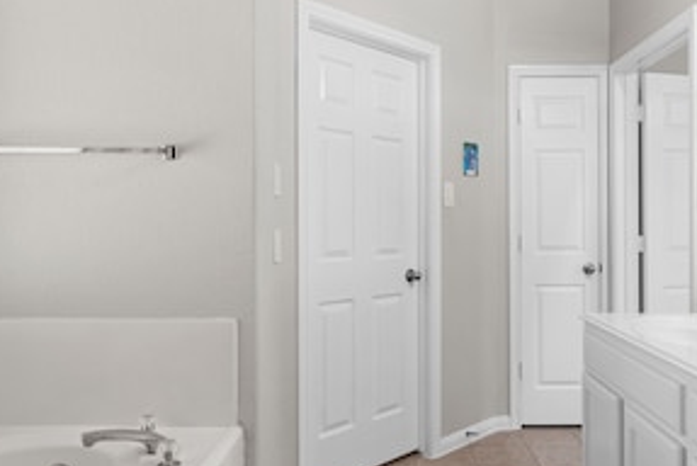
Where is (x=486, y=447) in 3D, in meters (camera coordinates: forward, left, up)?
(2.90, -0.71, -1.08)

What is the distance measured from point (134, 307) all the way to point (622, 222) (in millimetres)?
2377

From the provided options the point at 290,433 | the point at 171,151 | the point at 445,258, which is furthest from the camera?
the point at 445,258

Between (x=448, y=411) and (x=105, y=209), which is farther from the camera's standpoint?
(x=448, y=411)

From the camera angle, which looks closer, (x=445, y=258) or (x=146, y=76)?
(x=146, y=76)

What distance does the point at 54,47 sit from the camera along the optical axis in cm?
193

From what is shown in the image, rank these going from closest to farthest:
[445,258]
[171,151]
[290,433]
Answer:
[171,151]
[290,433]
[445,258]

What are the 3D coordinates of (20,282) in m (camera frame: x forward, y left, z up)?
(1.94, 1.02, -0.16)

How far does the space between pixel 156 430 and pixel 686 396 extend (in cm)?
145

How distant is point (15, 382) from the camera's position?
1.92 m

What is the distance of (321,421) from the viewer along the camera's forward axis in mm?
2473

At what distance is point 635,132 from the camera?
299 centimetres

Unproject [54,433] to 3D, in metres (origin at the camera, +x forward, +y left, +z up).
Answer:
(1.82, 0.86, -0.60)

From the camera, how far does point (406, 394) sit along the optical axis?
2820mm

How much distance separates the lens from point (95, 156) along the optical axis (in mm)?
1912

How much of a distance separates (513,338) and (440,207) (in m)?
0.86

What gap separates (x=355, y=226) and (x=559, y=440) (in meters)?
1.57

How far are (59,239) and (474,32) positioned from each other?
219 centimetres

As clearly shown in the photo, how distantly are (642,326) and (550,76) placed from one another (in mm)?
1706

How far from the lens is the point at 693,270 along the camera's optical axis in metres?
2.22

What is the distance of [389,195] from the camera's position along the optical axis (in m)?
2.72

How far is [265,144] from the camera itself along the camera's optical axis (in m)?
1.99

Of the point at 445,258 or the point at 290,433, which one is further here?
the point at 445,258
